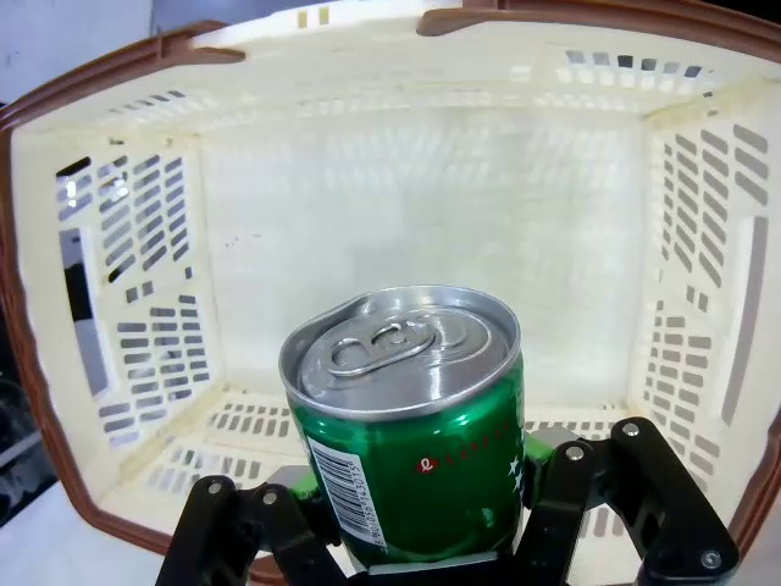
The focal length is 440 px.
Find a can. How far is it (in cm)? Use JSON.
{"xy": [403, 379], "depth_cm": 9.6}
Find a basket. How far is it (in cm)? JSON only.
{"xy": [565, 159], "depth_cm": 29.2}
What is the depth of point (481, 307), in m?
0.114
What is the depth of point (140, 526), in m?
0.208
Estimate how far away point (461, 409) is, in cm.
8.9
